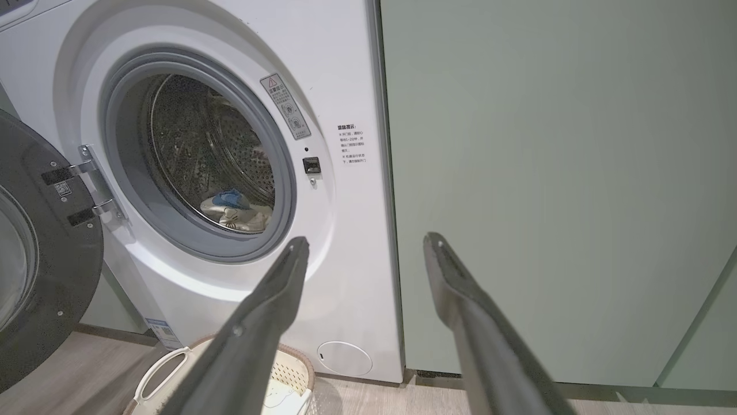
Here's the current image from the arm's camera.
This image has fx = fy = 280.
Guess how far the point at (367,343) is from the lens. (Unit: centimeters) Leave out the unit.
51.8
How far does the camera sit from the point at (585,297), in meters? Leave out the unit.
0.389
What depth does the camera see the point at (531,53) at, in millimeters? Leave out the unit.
270
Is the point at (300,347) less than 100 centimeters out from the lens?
yes
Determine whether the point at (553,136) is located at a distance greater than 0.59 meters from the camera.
no
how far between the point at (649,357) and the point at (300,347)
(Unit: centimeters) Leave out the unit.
60.3
